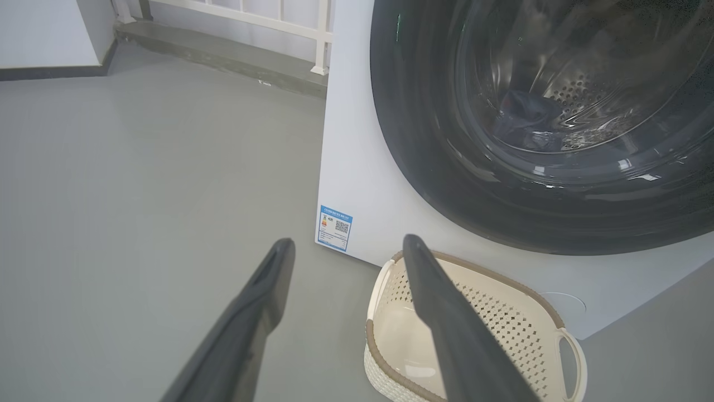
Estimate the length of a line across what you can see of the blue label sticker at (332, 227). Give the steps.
Actual size ≈ 6.5 cm
Edges: (318, 225), (349, 231)
Size in the image = √((349 − 318)² + (231 − 225)²) = 32 px
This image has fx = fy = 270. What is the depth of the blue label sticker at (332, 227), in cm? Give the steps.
Distance from the camera = focal length × actual size ÷ size in the image = 270 × 6.5 ÷ 32 = 54.8 cm
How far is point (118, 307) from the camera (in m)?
0.43
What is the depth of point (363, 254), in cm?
56.2
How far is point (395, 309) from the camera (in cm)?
50.4
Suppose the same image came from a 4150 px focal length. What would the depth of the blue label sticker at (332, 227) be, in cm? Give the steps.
Distance from the camera = focal length × actual size ÷ size in the image = 4150 × 6.5 ÷ 32 = 843.0 cm
